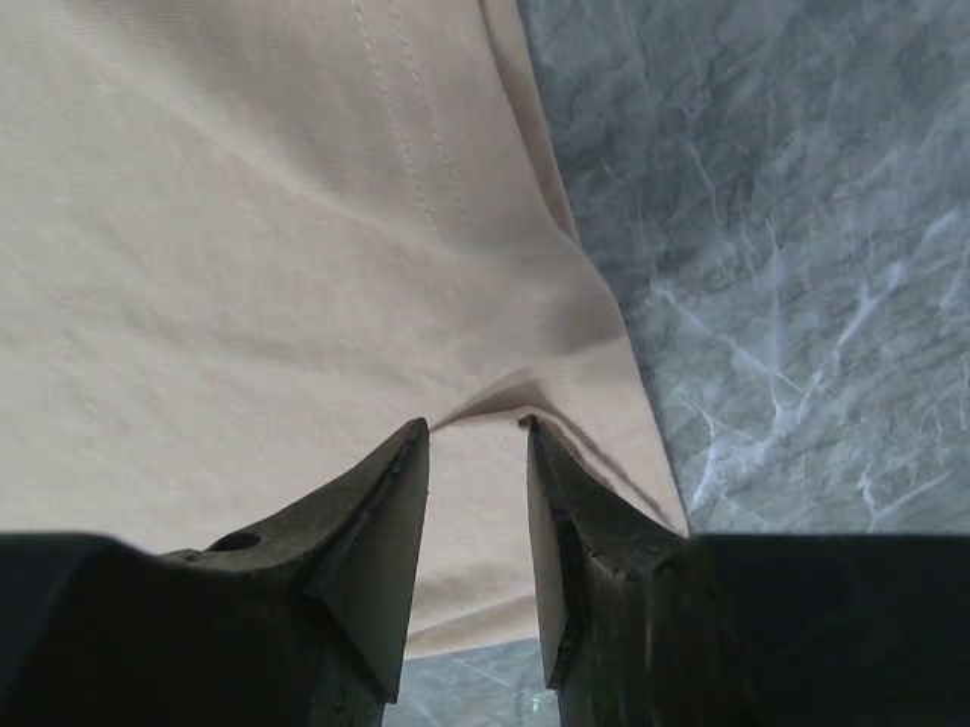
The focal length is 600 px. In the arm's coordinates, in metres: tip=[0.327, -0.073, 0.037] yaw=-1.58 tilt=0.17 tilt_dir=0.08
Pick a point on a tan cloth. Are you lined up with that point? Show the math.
Tan cloth: at (288, 223)
Where the gripper would land: (480, 368)
Gap right in the picture ≈ -0.043 m
Gap up in the picture ≈ 0.046 m
Picture right, in the arm's axes = (cos(yaw), sin(yaw)) = (cos(-1.58), sin(-1.58)) = (-0.009, -1.000)
Picture up, in the arm's axes = (-sin(yaw), cos(yaw)) = (1.000, -0.009)
Move = gap right * picture right + gap up * picture up = -0.043 * (-0.009, -1.000) + 0.046 * (1.000, -0.009) = (0.046, 0.043) m
New position = tip + move = (0.327, -0.073) + (0.046, 0.043) = (0.373, -0.030) m
Distance to move = sqrt(0.046^2 + 0.043^2) = 0.063 m
Lined up (within 0.02 m)? 0.063 >= 0.02, so no
